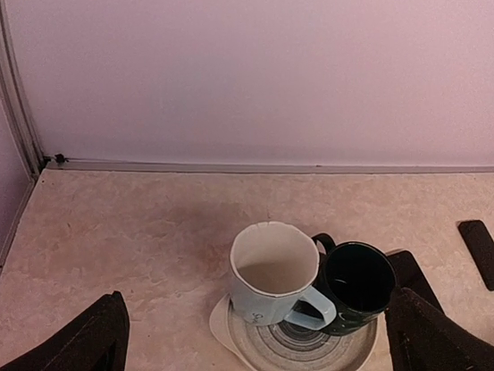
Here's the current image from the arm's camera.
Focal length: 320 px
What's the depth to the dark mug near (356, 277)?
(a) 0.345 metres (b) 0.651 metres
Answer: (a) 0.345 metres
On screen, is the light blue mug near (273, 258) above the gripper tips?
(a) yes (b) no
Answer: (a) yes
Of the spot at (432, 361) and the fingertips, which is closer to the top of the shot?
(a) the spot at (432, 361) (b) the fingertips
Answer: (b) the fingertips
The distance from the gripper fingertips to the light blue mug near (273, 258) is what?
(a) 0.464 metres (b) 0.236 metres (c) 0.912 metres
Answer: (b) 0.236 metres
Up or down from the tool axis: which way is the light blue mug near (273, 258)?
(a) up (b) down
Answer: (b) down
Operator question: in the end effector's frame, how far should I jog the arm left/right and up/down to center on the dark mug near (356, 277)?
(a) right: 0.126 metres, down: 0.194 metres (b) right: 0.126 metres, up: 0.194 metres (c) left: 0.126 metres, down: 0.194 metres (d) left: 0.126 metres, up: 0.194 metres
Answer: (a) right: 0.126 metres, down: 0.194 metres
